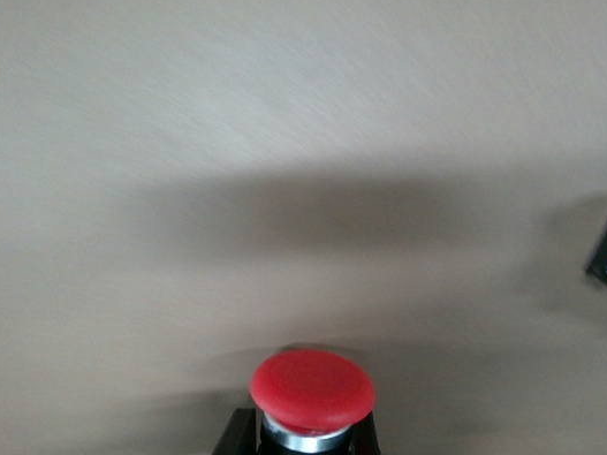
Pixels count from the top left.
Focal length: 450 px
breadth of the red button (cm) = 3.9
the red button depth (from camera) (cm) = 13.8
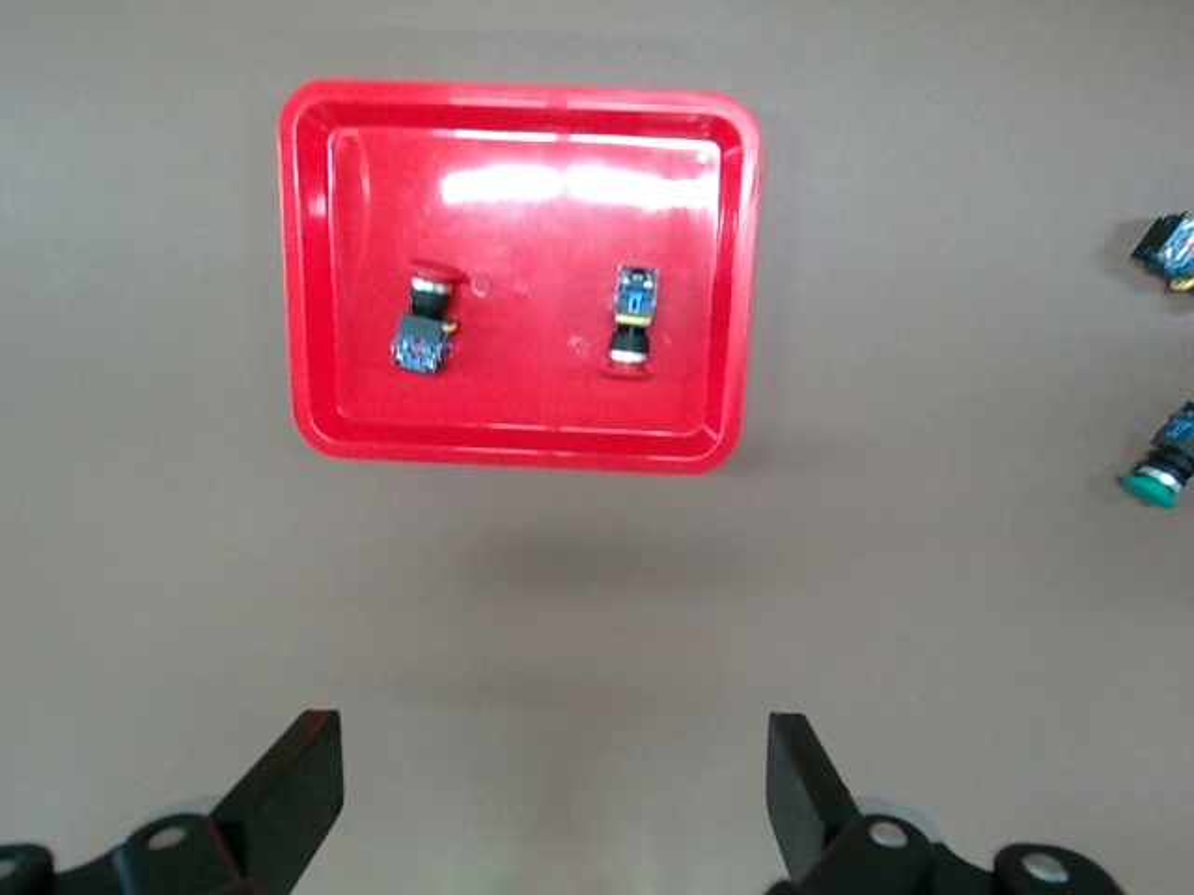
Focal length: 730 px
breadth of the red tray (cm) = 33.2
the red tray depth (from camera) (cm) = 52.4
